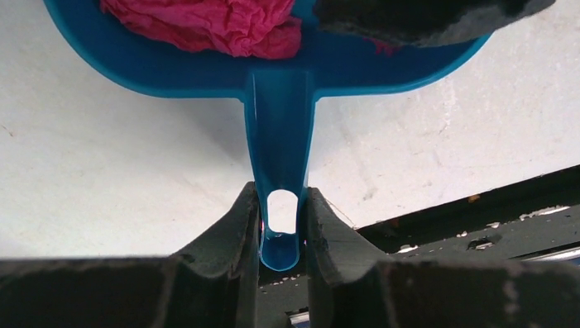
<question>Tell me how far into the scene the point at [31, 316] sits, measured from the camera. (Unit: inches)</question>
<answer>1.2 in.</answer>
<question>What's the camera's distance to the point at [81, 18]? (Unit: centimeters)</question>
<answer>9.1 cm.</answer>
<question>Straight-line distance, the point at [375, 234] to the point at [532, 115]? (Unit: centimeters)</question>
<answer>10.0 cm.</answer>
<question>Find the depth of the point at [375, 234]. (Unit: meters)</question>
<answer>0.206 m.</answer>
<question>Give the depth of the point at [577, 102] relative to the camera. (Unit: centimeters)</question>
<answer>14.4 cm.</answer>
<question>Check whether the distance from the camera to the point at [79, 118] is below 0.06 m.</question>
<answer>No.</answer>
